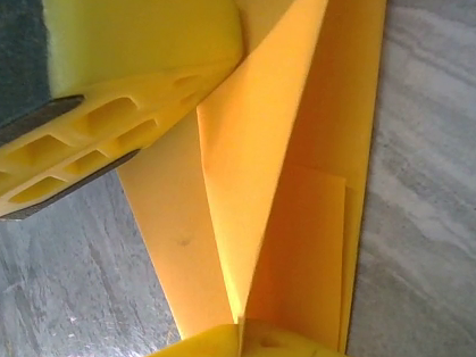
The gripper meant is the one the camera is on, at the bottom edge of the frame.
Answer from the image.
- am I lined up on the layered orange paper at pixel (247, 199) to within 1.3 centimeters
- no
